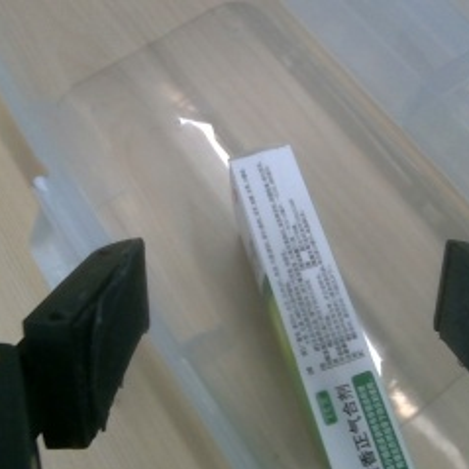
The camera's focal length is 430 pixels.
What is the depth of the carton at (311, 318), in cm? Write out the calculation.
Actual size ≈ 2.8 cm
Endpoints: (281, 330), (351, 303)
Size in pixels = √((351 − 281)² + (330 − 303)²) = 75 px
Depth = focal length × actual size ÷ size in pixels = 430 × 2.8 ÷ 75 = 16.1 cm
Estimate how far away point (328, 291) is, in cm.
16.2
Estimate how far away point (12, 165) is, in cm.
28.8
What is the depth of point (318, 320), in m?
0.158
